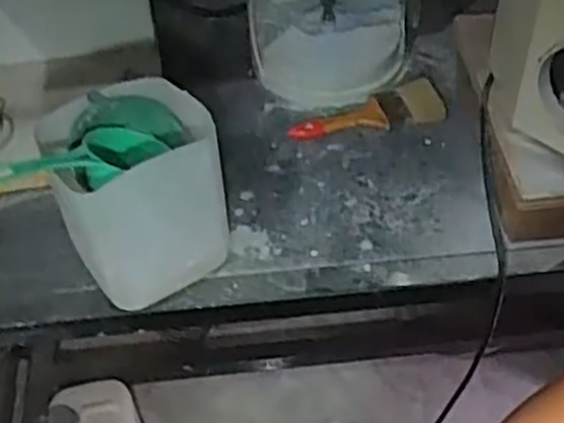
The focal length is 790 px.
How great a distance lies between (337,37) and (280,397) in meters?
0.736

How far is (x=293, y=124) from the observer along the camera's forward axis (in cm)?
99.7

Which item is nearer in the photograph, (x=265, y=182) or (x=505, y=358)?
(x=265, y=182)

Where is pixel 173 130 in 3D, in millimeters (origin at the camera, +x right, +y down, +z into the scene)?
(-107, -80, 798)

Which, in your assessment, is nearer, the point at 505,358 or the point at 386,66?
the point at 386,66

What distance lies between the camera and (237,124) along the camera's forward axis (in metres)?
0.995

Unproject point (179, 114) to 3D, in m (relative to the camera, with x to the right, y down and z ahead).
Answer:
(-0.101, -0.096, 0.795)

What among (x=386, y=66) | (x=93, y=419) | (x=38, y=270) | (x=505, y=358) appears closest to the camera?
(x=38, y=270)

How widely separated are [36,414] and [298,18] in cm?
78.9

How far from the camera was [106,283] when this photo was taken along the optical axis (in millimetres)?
797

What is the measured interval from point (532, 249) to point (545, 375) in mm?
744

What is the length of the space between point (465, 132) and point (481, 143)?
28 millimetres

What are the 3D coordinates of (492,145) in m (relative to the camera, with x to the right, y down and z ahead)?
(0.240, -0.075, 0.893)

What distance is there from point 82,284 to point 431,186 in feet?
1.330

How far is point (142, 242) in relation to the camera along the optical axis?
0.756 meters

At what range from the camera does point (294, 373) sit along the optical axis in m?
1.487

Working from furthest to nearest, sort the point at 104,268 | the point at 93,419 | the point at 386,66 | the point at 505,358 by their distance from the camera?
the point at 505,358 > the point at 93,419 > the point at 386,66 > the point at 104,268

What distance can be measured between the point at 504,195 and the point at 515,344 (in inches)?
26.28

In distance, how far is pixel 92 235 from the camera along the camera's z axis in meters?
0.739

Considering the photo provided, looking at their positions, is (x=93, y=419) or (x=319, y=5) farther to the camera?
(x=93, y=419)

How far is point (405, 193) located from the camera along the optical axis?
915mm

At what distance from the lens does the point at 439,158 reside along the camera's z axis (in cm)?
95.8

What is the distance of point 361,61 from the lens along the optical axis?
1.029 metres
